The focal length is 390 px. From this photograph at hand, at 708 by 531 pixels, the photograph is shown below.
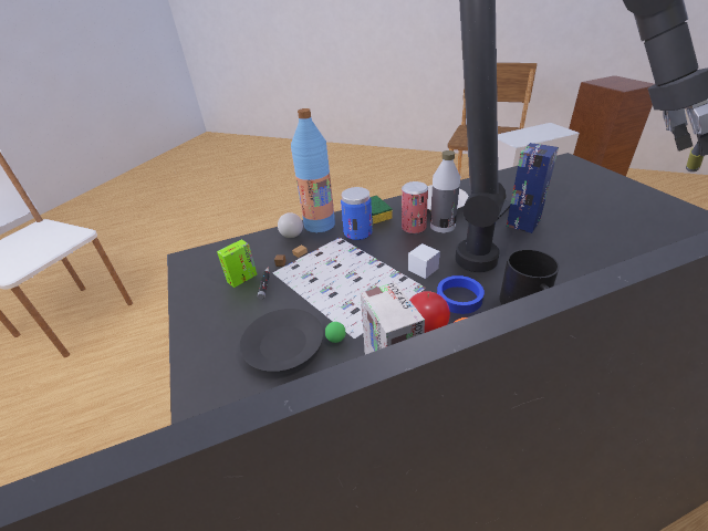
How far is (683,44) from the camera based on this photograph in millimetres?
569

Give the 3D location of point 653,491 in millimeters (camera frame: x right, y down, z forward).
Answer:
(558, 422, 734)

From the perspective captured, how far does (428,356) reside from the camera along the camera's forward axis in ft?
0.722

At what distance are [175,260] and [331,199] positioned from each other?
0.432m

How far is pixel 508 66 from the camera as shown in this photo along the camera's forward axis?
2437 mm

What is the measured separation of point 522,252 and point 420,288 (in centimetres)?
21.8

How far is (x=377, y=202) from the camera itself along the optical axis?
1117mm

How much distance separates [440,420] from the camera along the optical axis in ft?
0.852

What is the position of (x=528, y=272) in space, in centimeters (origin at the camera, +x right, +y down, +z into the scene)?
(36.1, 1.5, 81.4)

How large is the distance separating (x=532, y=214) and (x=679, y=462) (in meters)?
0.566

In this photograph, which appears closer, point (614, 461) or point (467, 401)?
point (467, 401)

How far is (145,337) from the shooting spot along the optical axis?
6.355 feet

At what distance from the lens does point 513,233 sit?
1.006 meters

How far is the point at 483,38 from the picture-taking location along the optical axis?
646 mm

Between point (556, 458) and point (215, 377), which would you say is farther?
point (215, 377)

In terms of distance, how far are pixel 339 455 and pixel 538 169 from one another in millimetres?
870

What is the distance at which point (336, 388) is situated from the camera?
207mm

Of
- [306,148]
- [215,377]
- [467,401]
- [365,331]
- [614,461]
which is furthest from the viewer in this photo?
[306,148]

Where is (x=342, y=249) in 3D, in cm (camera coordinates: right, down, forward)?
(-3.0, -4.1, 100.1)

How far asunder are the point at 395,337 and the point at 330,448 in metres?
0.338

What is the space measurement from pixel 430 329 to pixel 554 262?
27.5 centimetres

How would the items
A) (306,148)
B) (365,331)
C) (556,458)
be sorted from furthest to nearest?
(306,148)
(365,331)
(556,458)

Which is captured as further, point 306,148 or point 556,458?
point 306,148
